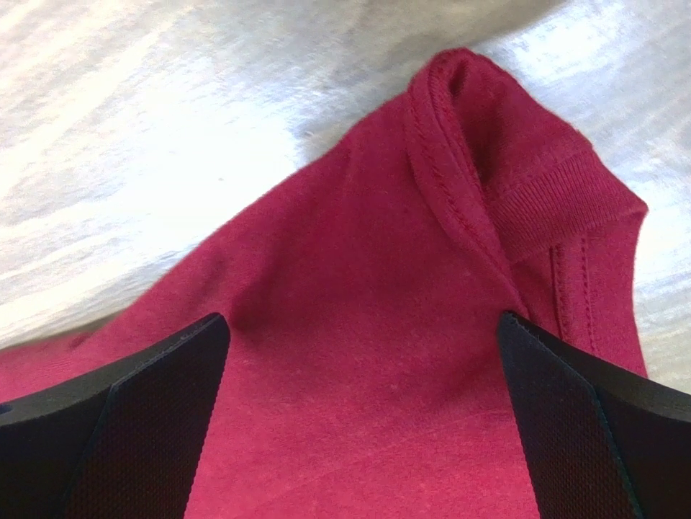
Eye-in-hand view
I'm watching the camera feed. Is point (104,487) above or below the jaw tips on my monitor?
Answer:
In the camera image, point (104,487) is below the jaw tips.
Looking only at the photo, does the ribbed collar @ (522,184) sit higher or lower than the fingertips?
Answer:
The ribbed collar @ (522,184) is higher in the photo.
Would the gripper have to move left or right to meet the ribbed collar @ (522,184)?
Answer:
Right, no doubt.
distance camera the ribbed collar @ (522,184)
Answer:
That's 0.130 m.
